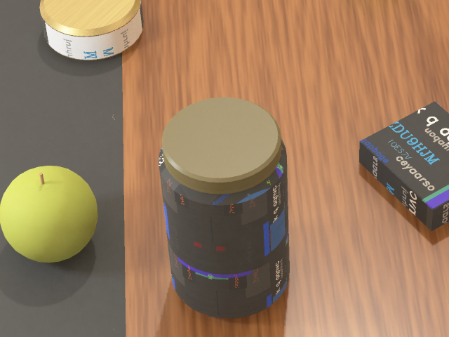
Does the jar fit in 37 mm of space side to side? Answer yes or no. No.
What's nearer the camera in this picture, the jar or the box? The jar.
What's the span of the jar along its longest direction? 159 mm.
